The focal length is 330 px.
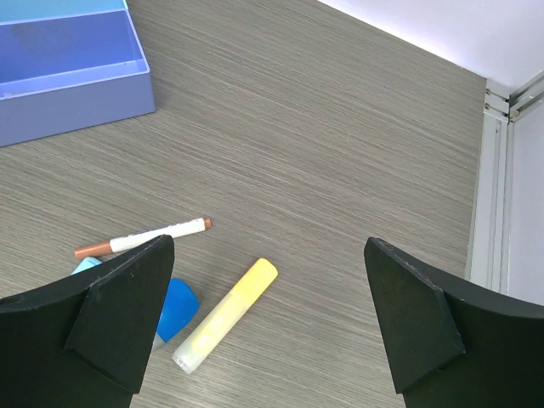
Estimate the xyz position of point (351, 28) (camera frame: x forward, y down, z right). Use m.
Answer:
(0.472, -0.250, 0.112)

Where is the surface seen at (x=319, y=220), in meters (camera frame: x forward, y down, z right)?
(0.359, 0.018, 0.049)

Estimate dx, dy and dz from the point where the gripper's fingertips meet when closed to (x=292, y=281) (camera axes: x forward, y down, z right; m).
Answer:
(0.182, 0.060, 0.022)

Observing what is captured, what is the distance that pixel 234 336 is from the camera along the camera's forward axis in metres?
0.303

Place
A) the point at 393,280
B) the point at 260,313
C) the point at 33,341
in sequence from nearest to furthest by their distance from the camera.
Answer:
the point at 33,341 → the point at 393,280 → the point at 260,313

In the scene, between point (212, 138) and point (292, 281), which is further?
point (212, 138)

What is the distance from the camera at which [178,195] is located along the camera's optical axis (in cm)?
33.8

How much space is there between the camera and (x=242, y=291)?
302 mm

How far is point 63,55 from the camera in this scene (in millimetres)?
336

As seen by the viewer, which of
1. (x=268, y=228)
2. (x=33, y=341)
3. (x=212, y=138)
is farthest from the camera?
(x=212, y=138)

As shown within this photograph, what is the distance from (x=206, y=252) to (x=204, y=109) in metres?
0.164

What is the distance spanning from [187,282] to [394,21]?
1.507ft

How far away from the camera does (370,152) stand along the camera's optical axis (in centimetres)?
40.4

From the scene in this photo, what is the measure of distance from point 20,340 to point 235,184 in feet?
0.972

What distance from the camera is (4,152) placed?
318mm

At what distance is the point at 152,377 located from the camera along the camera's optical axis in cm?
27.9

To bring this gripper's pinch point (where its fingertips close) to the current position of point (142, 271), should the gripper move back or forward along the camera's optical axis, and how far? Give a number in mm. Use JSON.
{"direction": "back", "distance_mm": 34}

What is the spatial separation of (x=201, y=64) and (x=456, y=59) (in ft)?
1.247

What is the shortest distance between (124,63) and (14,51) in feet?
0.328

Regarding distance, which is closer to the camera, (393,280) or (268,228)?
(393,280)

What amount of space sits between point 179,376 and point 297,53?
1.291ft

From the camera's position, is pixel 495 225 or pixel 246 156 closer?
pixel 246 156

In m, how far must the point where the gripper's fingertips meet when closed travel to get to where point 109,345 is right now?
0.074

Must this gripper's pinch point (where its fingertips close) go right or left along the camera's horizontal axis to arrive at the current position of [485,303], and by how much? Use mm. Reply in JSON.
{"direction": "right", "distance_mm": 50}

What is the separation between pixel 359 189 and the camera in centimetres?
38.3

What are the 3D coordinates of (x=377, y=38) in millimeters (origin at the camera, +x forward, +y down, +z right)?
(475, -237, 150)

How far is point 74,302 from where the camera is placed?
7.8 cm
